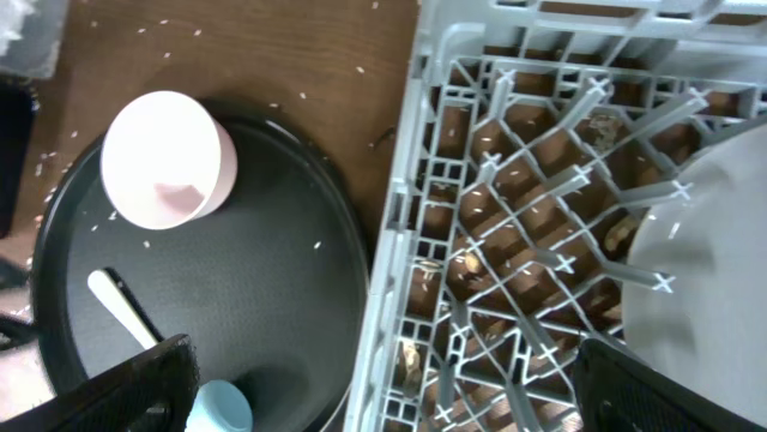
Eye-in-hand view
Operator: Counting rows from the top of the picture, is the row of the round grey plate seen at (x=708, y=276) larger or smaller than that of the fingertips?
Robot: Smaller
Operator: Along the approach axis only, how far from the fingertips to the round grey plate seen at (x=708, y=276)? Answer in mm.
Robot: 131 mm
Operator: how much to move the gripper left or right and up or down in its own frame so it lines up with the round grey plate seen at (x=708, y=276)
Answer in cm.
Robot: Right by 20.3 cm / down by 6.2 cm
